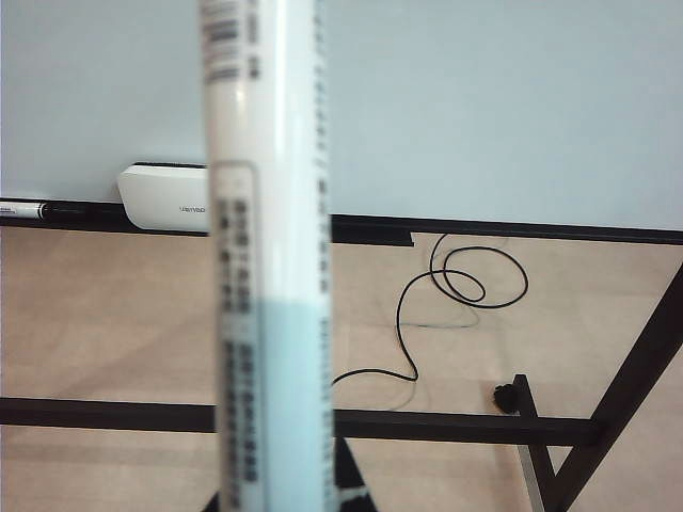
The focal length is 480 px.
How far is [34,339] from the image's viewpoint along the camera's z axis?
3.999 ft

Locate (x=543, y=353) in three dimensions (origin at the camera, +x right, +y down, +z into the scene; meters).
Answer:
(0.484, 0.245, 1.203)

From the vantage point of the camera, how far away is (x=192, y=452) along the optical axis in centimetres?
99.4

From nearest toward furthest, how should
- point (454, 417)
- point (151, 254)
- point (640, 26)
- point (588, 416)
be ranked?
point (640, 26) → point (454, 417) → point (588, 416) → point (151, 254)

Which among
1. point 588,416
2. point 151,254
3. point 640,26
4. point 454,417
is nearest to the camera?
point 640,26

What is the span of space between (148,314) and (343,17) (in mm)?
1118

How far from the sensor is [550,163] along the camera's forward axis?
425mm

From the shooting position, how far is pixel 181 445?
1006mm

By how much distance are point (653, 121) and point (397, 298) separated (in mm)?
983

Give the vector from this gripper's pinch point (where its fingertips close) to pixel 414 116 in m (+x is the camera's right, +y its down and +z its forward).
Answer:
(0.064, -0.152, 0.308)

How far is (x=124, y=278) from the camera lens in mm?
1396

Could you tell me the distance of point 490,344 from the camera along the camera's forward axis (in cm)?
122.2

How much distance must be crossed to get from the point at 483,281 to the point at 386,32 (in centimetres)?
113.2

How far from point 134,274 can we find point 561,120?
129.3cm

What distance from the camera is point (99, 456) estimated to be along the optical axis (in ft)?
3.23

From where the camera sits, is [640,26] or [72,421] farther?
[72,421]

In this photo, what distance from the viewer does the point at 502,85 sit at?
0.39 m

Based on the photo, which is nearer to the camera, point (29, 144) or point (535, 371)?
point (29, 144)

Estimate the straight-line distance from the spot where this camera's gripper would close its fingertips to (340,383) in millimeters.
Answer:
1064

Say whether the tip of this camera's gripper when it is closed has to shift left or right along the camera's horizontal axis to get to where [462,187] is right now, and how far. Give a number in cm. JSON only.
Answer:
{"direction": "right", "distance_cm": 11.4}

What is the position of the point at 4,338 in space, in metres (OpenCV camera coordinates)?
(-0.858, 0.211, 1.218)

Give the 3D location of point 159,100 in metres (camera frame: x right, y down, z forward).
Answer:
(-0.156, -0.128, 0.405)

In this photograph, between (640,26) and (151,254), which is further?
(151,254)

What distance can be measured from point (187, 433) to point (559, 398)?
0.82 m

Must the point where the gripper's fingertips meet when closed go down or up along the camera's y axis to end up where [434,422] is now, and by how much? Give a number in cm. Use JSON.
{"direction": "down", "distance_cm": 20.1}

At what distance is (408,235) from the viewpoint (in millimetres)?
468

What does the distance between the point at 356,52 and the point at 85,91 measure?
226mm
